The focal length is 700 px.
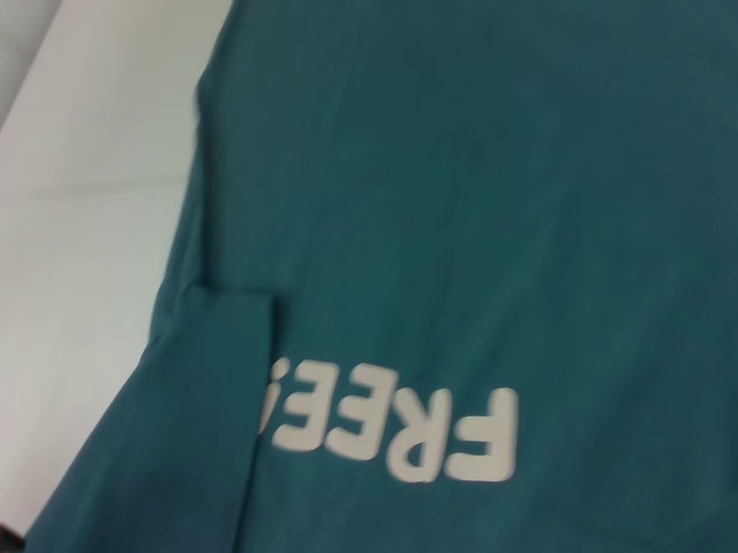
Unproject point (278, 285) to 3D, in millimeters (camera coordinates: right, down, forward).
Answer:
(-67, 4, 480)

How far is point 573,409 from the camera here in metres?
0.336

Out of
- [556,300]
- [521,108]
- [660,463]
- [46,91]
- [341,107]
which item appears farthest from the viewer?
[46,91]

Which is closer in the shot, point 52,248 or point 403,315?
point 403,315

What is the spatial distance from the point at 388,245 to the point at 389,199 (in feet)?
0.117

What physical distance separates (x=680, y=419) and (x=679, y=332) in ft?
0.136

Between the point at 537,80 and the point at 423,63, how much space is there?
0.314 feet

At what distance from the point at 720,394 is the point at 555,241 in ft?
0.379

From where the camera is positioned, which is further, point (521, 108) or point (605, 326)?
point (521, 108)

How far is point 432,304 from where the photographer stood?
40.5 centimetres

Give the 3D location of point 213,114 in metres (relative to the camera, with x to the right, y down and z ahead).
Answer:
(-0.142, -0.145, 0.615)

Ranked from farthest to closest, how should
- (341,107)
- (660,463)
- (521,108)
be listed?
(341,107) → (521,108) → (660,463)

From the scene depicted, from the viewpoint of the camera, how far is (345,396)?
409 millimetres

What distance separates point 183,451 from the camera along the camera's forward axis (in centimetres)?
45.7

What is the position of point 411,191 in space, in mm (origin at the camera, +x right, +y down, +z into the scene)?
(23, -57, 453)

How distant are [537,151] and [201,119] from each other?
0.329 m

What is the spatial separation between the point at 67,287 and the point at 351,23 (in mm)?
335

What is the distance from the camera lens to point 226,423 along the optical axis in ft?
1.472

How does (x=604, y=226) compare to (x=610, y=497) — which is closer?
(x=610, y=497)

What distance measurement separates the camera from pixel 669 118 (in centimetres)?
37.9

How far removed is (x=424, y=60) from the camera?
502mm

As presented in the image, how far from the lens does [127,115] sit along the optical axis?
69.8 centimetres

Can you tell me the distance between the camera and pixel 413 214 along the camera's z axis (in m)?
0.443
